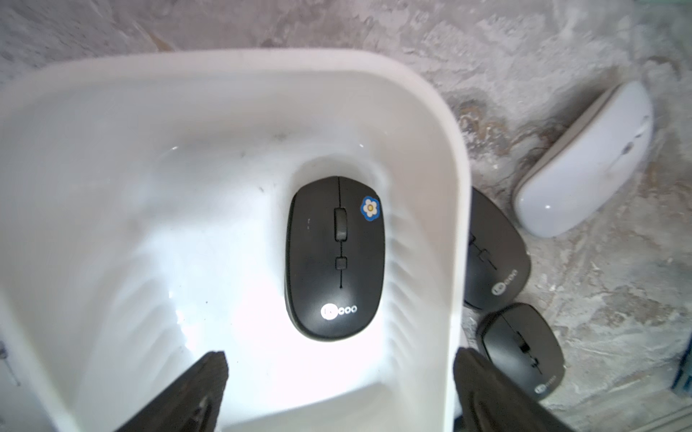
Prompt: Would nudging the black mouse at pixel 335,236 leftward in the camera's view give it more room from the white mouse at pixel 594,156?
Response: yes

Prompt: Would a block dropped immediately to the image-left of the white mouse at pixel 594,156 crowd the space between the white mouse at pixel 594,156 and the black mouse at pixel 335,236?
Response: yes

